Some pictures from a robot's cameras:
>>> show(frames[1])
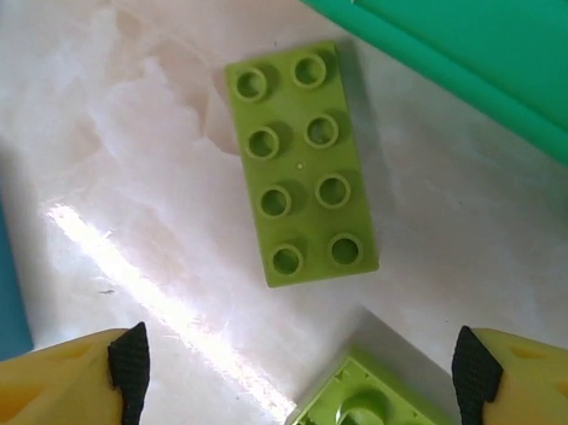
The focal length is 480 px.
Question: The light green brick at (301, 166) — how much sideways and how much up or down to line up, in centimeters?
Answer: right 0.1; up 1.8

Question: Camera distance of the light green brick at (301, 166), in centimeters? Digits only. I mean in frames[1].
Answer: 12.9

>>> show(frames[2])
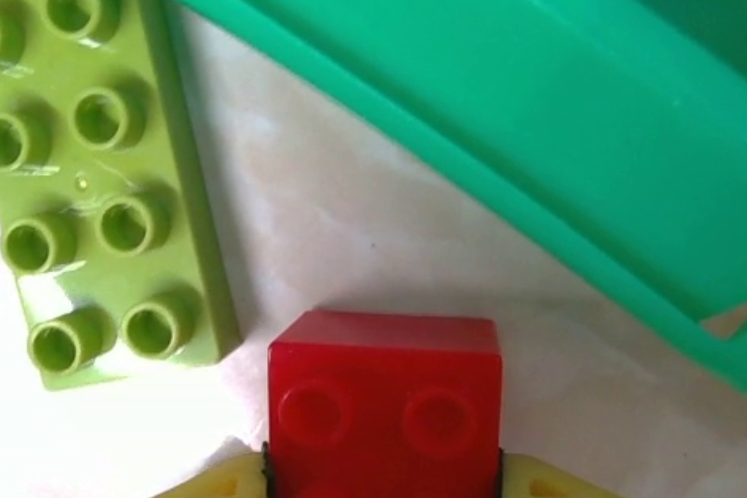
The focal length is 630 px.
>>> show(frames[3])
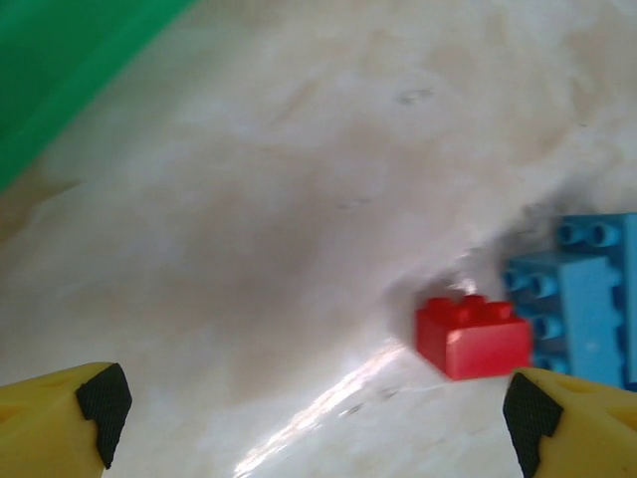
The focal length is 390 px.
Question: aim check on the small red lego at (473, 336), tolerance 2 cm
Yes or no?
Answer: No

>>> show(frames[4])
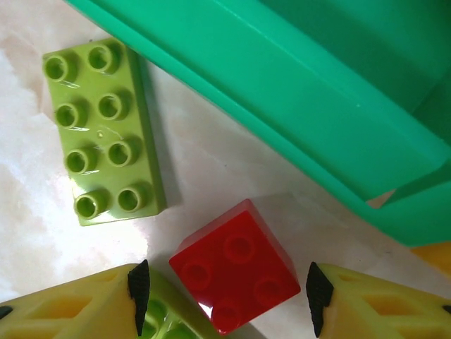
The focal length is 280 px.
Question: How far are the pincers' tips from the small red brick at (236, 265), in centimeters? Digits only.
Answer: 1.0

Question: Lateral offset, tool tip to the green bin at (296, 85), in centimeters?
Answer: right 1.4

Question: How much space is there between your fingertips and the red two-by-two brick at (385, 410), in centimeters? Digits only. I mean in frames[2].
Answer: 2.0

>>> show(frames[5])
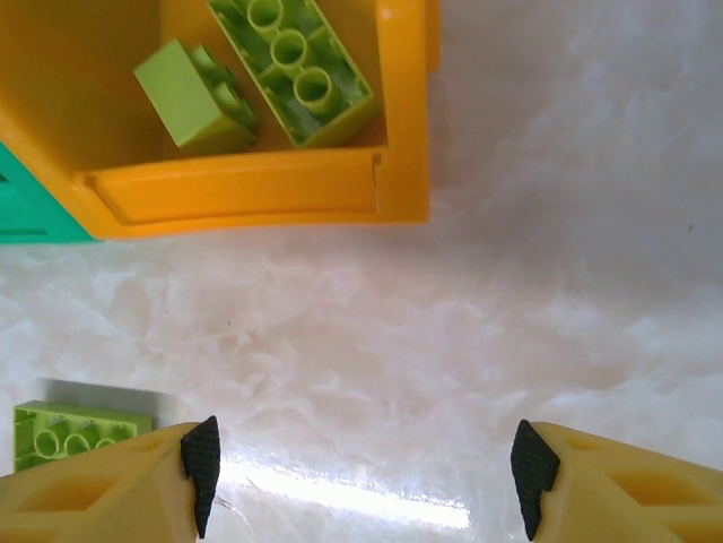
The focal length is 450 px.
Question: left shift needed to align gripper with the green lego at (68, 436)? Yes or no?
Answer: Yes

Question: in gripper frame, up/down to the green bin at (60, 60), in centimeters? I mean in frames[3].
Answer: up 7.0

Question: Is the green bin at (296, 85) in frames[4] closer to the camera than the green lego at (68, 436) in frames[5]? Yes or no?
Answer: Yes

